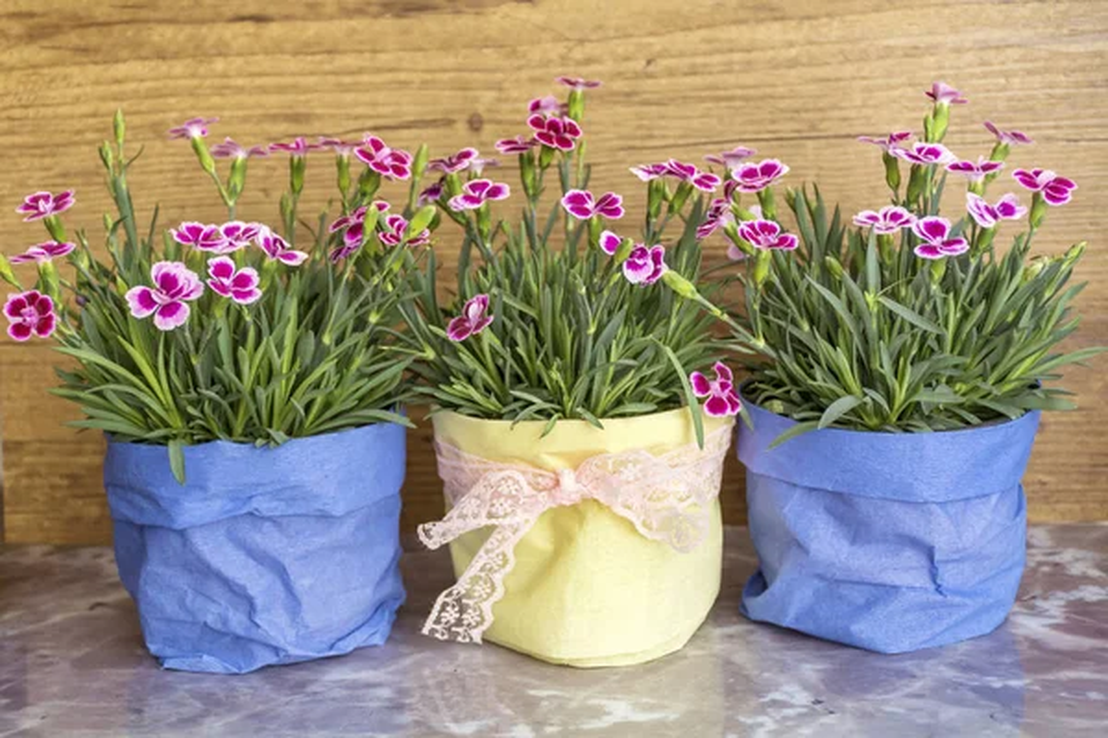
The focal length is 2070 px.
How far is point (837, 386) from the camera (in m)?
0.822
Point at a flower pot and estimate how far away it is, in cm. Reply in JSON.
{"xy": [588, 535], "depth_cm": 82.5}
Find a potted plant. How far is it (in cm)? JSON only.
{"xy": [569, 410], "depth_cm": 82.3}
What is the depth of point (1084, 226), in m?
0.957
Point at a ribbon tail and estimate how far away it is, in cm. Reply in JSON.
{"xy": [477, 589], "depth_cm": 84.1}
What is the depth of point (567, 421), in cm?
81.9
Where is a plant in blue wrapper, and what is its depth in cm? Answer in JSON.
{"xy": [894, 388], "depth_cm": 81.4}
